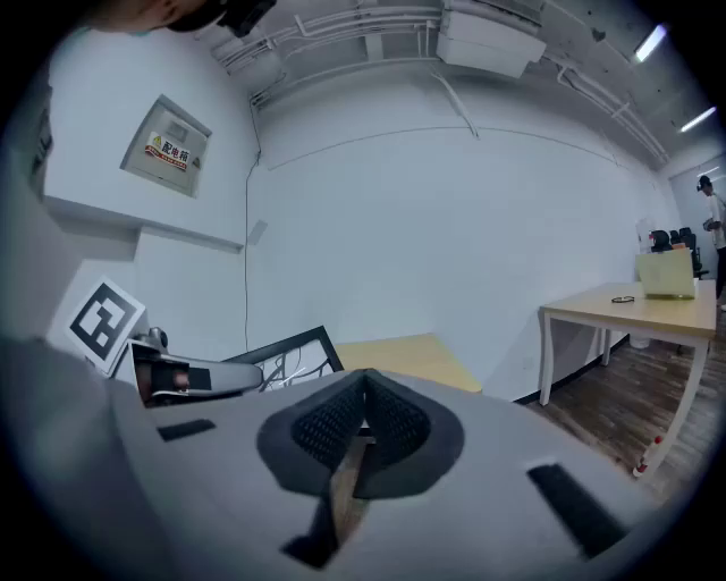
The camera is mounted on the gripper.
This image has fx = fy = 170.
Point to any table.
410,356
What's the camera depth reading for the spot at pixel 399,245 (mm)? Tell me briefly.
The spot at pixel 399,245 is at a depth of 980 millimetres.
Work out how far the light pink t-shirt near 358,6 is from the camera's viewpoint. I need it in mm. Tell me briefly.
This image doesn't seem to have a light pink t-shirt in it.
